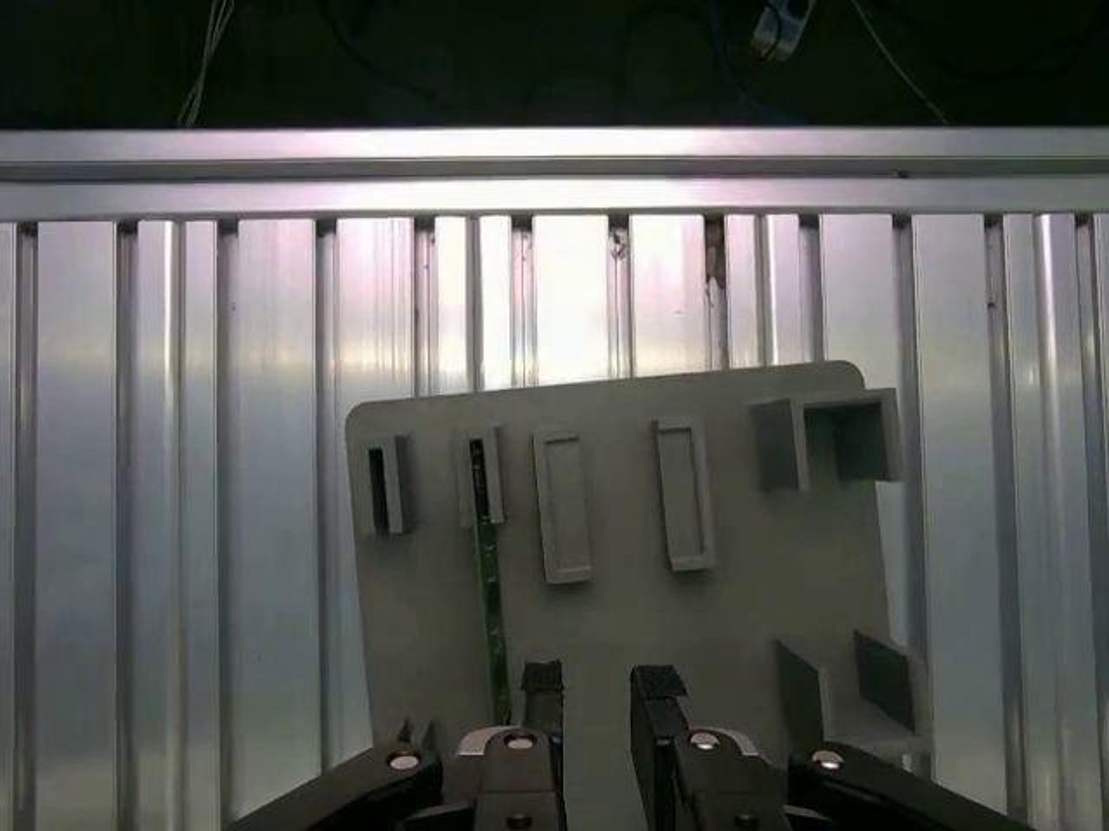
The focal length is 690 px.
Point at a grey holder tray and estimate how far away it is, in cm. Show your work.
Pixel: (683, 518)
Edges: (364, 627), (882, 581)
Apparent span = sqrt((882 - 364)**2 + (627 - 581)**2) = 520 px
Physical span ~ 20.4 cm
Distance from the camera = focal length * physical span / apparent span = 690 * 20.4 / 520 = 27.1 cm
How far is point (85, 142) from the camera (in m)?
0.274
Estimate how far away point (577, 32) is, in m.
1.097
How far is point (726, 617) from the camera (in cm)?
26.8
